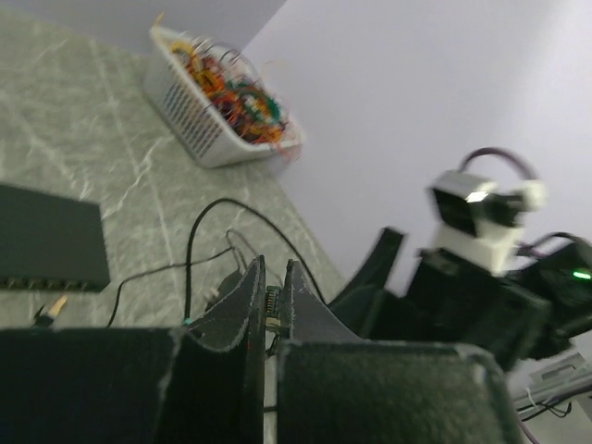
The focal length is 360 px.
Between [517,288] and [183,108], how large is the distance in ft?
1.831

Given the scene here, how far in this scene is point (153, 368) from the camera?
0.103 feet

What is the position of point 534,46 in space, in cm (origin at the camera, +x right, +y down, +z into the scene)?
(43.8, -32.5, 65.5)

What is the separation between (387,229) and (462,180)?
7.1 cm

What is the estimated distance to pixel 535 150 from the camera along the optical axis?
0.679m

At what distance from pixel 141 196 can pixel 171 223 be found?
54 millimetres

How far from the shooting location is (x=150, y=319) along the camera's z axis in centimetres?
39.4

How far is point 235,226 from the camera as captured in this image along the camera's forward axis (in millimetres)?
626

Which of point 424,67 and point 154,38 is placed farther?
point 424,67

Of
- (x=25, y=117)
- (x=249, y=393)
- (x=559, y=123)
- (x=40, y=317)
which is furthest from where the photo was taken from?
(x=559, y=123)

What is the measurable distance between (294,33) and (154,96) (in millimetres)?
390

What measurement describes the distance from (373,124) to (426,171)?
0.512 feet

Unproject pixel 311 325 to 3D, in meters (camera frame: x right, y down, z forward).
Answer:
(0.004, 0.023, 0.082)

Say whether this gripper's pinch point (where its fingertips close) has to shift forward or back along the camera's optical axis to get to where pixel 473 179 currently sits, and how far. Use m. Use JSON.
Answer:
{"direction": "forward", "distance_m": 0.108}

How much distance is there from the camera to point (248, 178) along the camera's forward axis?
30.20 inches

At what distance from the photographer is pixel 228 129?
0.578 metres

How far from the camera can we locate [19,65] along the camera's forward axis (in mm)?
467

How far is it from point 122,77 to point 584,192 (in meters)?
0.859

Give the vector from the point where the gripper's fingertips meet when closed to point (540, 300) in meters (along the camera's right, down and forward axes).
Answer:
(0.153, 0.028, 0.065)

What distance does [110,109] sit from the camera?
552 mm

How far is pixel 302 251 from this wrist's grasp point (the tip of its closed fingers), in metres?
0.613

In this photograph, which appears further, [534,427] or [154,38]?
[534,427]

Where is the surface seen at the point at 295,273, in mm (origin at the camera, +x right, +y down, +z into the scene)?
(0, 17, 125)

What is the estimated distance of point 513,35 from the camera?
66.5 centimetres

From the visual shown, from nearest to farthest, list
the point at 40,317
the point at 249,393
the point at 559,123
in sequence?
the point at 249,393
the point at 40,317
the point at 559,123

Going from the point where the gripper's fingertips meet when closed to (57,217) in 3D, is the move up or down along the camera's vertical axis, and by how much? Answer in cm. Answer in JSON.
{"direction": "up", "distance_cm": 2.4}

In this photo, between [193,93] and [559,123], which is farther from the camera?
[559,123]
